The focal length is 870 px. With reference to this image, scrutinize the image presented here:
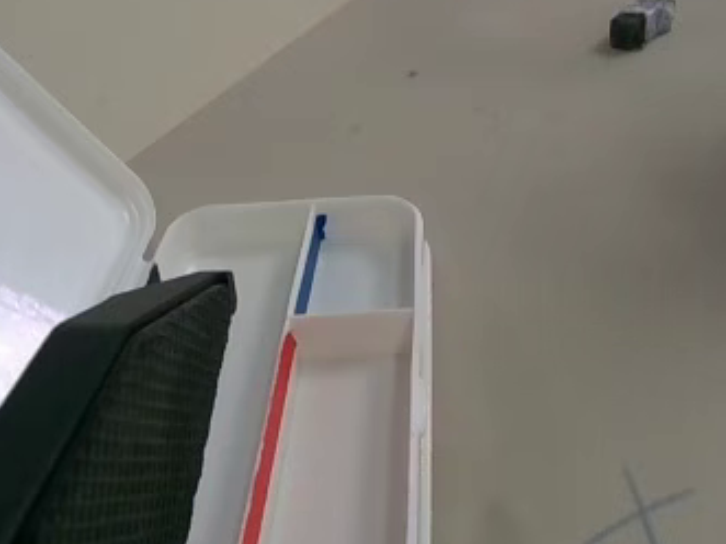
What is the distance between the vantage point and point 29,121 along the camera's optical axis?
0.24 m

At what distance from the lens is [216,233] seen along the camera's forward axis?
0.947 feet

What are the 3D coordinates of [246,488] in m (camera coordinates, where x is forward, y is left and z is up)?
(0.213, 0.027, -0.052)

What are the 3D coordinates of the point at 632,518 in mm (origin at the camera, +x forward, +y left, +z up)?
(188, -60, -55)

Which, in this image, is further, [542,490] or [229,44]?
[229,44]

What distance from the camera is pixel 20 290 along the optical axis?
221mm

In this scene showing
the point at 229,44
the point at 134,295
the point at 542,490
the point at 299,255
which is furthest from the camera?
the point at 229,44

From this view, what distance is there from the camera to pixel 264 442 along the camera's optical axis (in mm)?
217

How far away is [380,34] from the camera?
16.90 inches

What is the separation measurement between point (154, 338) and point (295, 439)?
14.8 centimetres

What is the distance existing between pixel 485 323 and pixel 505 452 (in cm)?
4.7

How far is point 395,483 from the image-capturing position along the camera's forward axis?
209 millimetres

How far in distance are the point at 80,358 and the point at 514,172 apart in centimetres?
25.3

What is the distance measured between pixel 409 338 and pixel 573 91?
176 millimetres

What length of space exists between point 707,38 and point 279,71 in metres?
0.20

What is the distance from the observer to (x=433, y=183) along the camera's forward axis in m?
0.31

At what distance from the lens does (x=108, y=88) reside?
39.4 cm

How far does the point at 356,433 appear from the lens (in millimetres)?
223

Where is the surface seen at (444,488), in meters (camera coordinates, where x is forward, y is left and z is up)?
(0.205, -0.019, -0.051)

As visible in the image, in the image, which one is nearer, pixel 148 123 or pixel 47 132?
pixel 47 132

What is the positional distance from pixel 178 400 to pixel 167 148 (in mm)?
271

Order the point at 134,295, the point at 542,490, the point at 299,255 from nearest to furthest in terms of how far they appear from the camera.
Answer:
the point at 134,295
the point at 542,490
the point at 299,255

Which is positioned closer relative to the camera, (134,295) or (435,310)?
(134,295)
